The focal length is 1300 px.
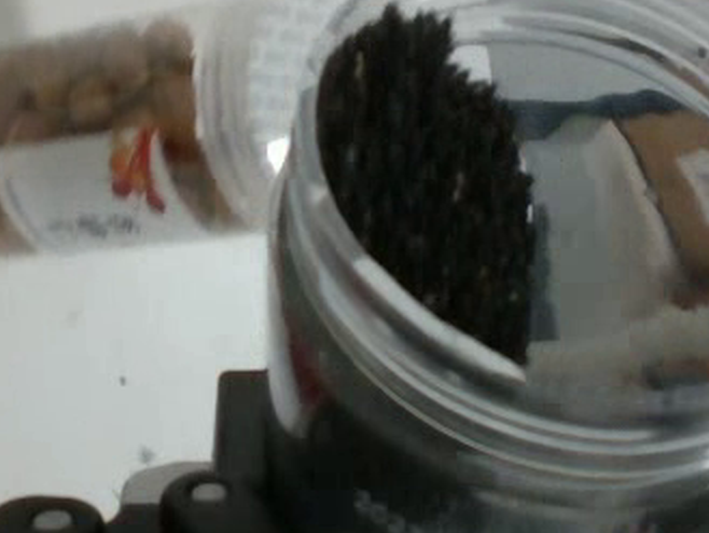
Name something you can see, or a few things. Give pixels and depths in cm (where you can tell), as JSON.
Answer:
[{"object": "perforated-lid container", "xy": [110, 132], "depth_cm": 33.4}, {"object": "open jar", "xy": [574, 262]}]

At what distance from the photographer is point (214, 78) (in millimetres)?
319

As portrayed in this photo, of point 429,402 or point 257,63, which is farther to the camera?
point 257,63

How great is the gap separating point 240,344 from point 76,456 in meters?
0.107

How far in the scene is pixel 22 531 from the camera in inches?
5.27

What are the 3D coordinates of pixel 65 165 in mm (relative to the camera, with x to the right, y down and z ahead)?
(-77, -27, 343)

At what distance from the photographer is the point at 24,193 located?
13.91 inches

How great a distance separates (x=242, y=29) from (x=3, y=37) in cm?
12.2

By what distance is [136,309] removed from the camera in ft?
1.504

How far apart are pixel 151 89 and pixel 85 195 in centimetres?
3.7

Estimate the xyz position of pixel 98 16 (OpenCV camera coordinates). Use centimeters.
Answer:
(-9.0, -8.8, 45.2)

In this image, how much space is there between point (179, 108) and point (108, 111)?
0.074 feet

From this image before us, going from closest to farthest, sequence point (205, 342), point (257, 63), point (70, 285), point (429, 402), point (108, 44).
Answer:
point (429, 402), point (257, 63), point (108, 44), point (70, 285), point (205, 342)

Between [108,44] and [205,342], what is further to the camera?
[205,342]

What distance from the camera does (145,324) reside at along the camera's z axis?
463 millimetres

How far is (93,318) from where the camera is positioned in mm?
438

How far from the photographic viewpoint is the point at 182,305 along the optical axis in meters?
0.483

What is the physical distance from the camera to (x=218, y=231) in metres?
0.345
